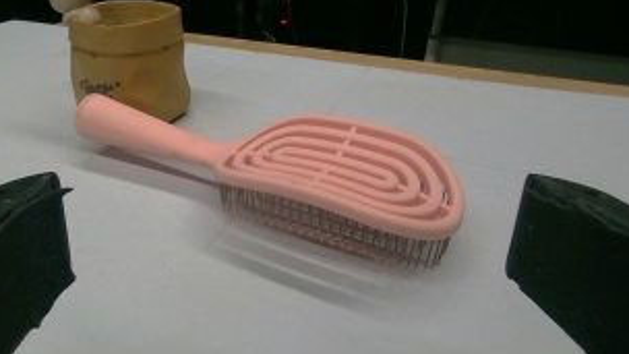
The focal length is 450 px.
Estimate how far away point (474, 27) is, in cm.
150.5
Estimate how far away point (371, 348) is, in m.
0.16
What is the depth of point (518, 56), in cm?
147.6
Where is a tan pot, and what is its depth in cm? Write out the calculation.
Location: (127, 46)
Edges: (71, 61), (183, 61)
Apparent size = 183 - 71 = 112 px
Real size ≈ 7.5 cm
Distance = focal length × real size / apparent size = 450 × 7.5 / 112 = 30.1 cm
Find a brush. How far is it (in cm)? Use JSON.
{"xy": [334, 179], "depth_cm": 20.0}
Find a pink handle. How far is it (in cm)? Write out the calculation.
Location: (112, 123)
Edges: (144, 151), (157, 118)
Apparent size = √((157 - 144)² + (151 - 118)²) = 35 px
Real size ≈ 2.0 cm
Distance = focal length × real size / apparent size = 450 × 2.0 / 35 = 25.7 cm
